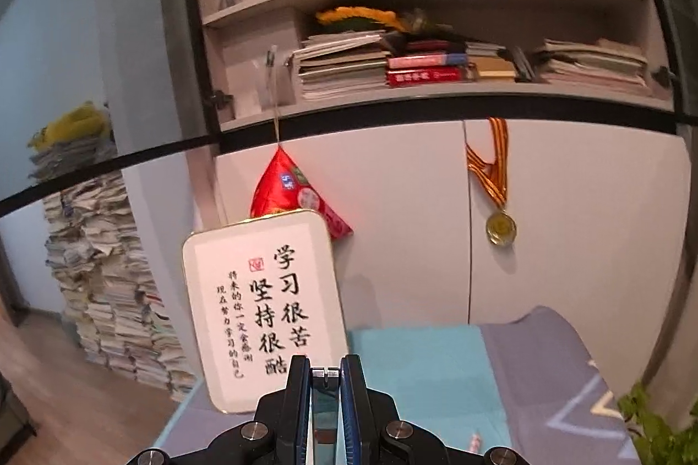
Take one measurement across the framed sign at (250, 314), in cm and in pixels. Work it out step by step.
True span ≈ 18.7 cm
Edges: (194, 325), (338, 298)
Apparent span = √((338 − 194)² + (325 − 298)²) = 147 px
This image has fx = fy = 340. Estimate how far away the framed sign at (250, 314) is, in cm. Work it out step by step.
Depth = focal length × true span ÷ apparent span = 340 × 18.7 ÷ 147 = 43.3 cm
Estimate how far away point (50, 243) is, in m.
1.135
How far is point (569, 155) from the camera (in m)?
0.462
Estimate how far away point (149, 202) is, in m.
0.716
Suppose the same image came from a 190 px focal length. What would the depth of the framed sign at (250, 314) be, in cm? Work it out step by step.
Depth = focal length × true span ÷ apparent span = 190 × 18.7 ÷ 147 = 24.2 cm
